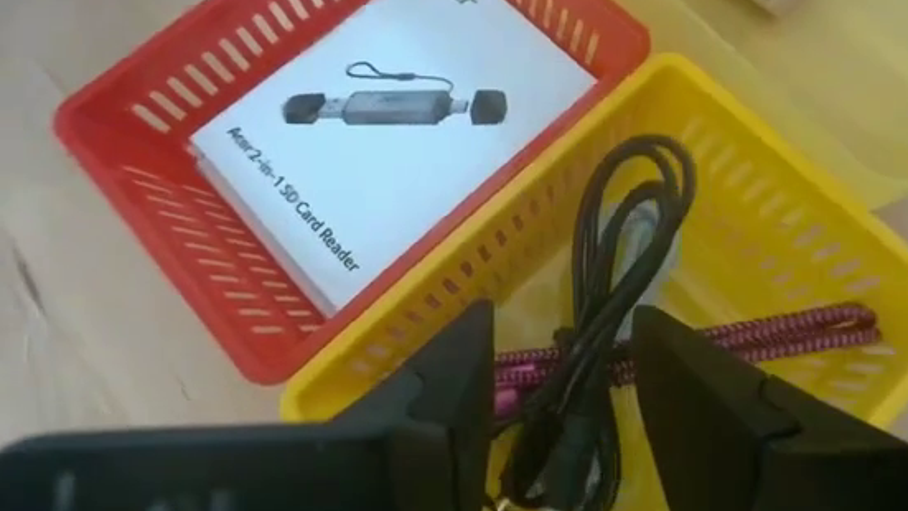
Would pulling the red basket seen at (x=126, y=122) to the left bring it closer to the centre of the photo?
no
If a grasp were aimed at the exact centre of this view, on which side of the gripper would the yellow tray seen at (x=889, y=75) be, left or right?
right
